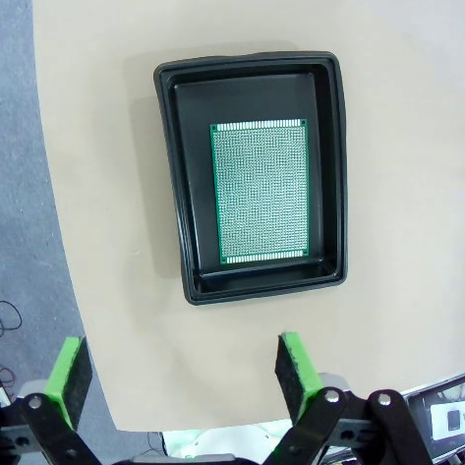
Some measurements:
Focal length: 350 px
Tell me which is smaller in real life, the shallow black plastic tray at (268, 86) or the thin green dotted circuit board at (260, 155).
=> The thin green dotted circuit board.
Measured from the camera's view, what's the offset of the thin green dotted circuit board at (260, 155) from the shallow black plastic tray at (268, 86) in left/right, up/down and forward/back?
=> Left 0.5 cm / down 5.4 cm / forward 2.0 cm.
